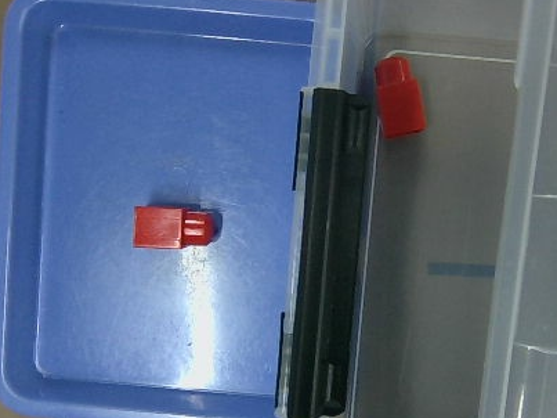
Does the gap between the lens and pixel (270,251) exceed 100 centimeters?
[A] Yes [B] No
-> B
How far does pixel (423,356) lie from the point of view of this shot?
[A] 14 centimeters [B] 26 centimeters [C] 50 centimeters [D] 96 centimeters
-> C
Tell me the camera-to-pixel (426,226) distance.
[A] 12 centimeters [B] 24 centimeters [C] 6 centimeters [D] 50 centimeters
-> D
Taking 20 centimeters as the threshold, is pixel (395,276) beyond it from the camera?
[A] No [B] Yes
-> B
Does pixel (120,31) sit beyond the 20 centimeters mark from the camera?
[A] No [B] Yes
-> B
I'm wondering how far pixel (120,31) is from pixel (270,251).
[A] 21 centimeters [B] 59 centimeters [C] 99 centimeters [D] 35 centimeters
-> A
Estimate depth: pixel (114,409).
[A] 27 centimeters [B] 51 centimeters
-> B
